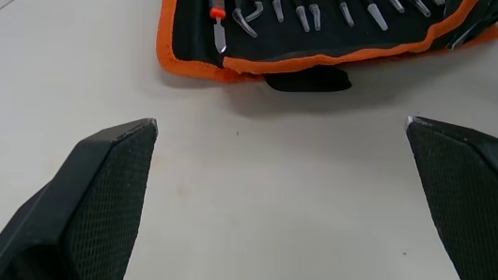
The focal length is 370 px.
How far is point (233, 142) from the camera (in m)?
0.170
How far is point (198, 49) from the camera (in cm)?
21.2
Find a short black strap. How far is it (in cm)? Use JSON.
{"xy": [307, 79], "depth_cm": 19.8}
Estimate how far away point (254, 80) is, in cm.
20.0
